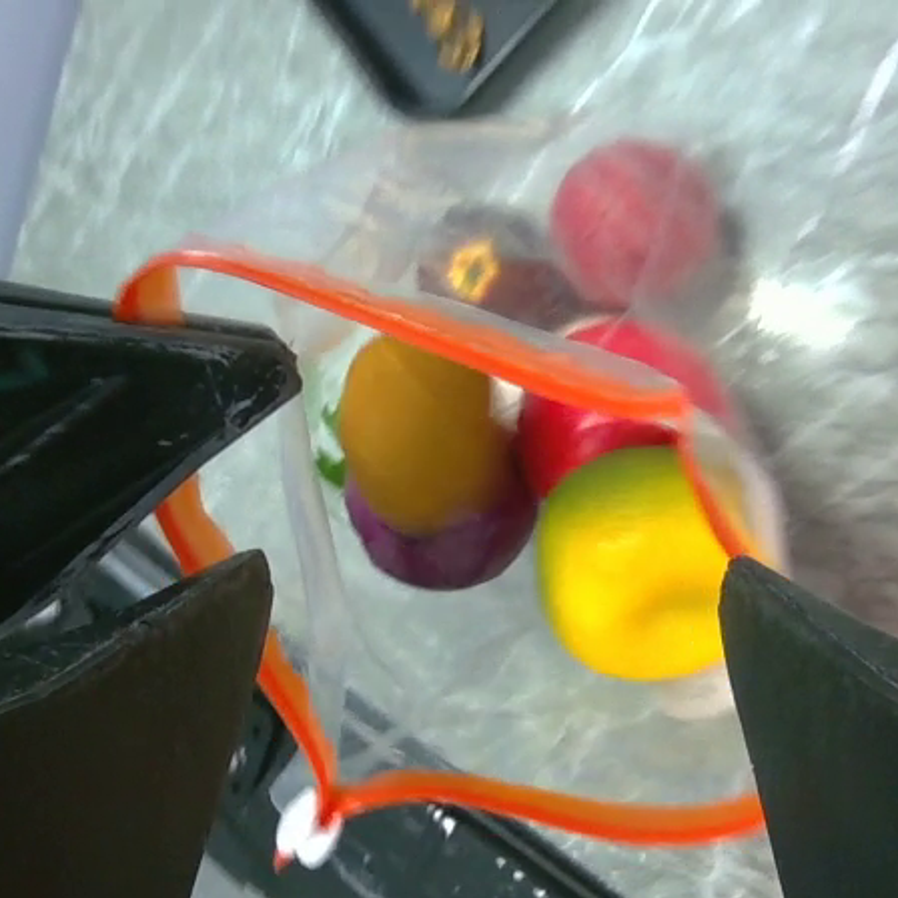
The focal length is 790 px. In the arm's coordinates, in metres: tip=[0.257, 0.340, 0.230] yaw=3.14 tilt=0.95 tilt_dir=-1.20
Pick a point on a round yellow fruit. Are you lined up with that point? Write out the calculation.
Round yellow fruit: at (632, 562)
Where the gripper would land if lowered straight down: (622, 541)
Gap right in the picture ~ 0.002 m
Gap up in the picture ~ -0.005 m
Picture right, in the arm's axes = (cos(yaw), sin(yaw)) = (cos(3.14), sin(3.14)) = (-1.000, 0.002)
Picture up, in the arm's axes = (-sin(yaw), cos(yaw)) = (-0.002, -1.000)
Move = gap right * picture right + gap up * picture up = 0.002 * (-1.000, 0.002) + (-0.005) * (-0.002, -1.000) = (-0.002, 0.005) m
Goal = tip + move = (0.257, 0.340) + (-0.002, 0.005) = (0.255, 0.345) m
Distance to move = sqrt((-0.002)**2 + 0.005**2) = 0.005 m
Lined up (within 0.02 m)? 0.005 < 0.02, so yes
